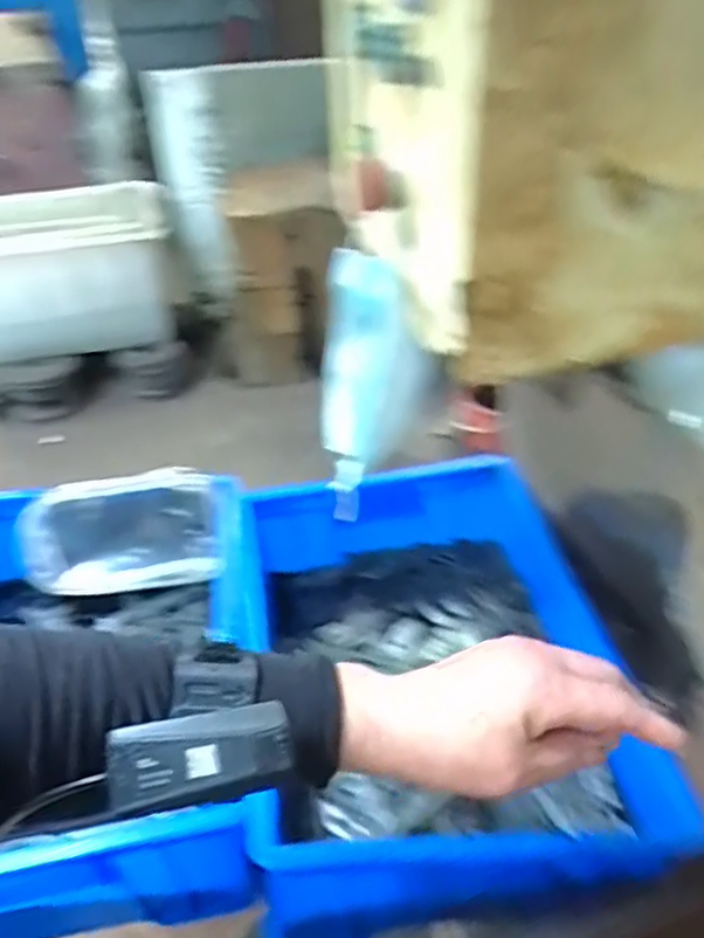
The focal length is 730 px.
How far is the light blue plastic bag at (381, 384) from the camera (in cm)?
53.7
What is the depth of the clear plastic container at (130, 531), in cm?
77.1
